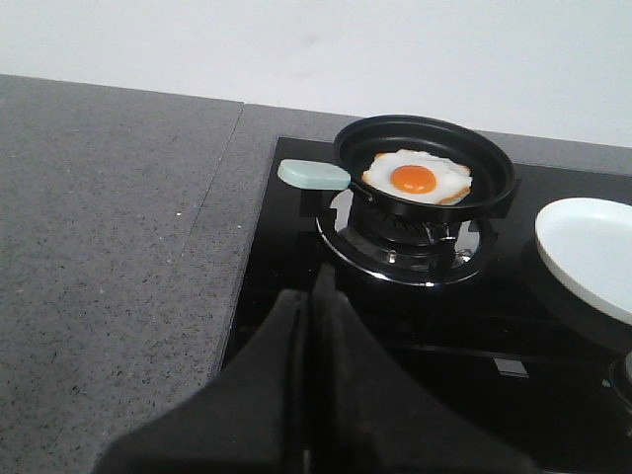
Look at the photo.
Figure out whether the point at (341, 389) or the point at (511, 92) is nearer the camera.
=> the point at (341, 389)
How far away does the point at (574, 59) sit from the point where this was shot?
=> 642 millimeters
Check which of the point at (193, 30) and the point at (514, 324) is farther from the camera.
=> the point at (193, 30)
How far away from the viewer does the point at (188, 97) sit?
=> 701 millimeters
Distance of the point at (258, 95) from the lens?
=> 699 millimeters
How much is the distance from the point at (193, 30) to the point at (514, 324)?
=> 527 millimeters
